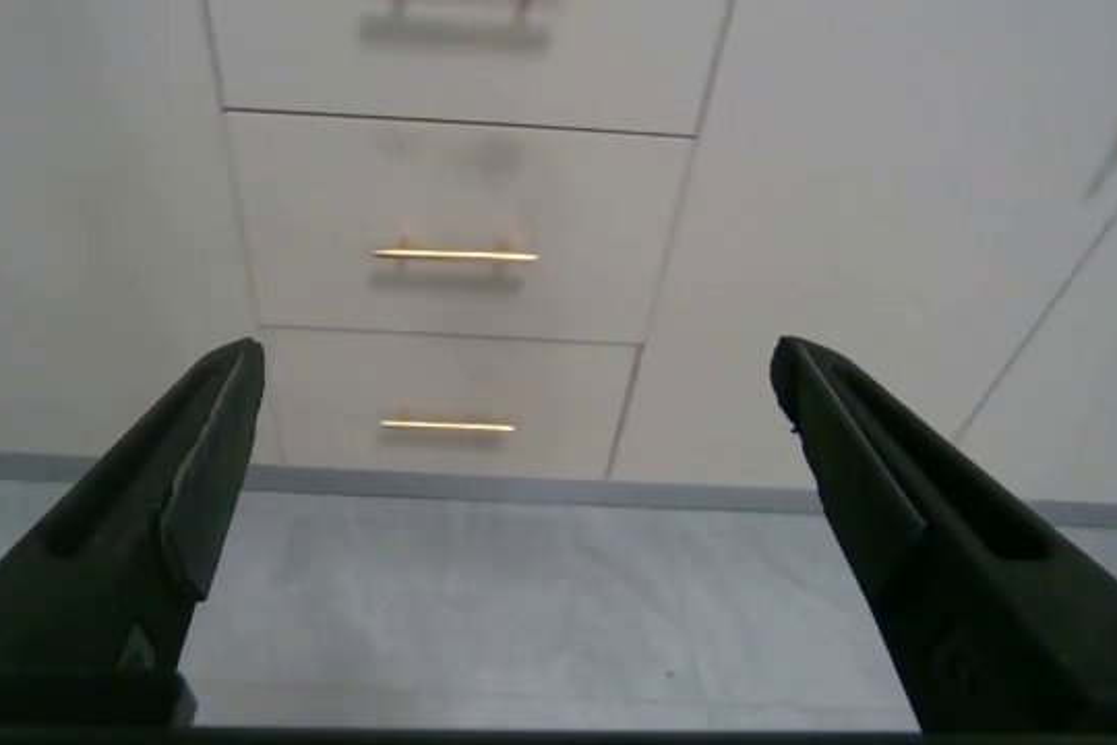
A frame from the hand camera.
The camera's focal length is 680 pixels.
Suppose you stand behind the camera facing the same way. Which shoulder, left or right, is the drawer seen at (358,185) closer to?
left
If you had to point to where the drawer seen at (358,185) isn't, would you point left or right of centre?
right
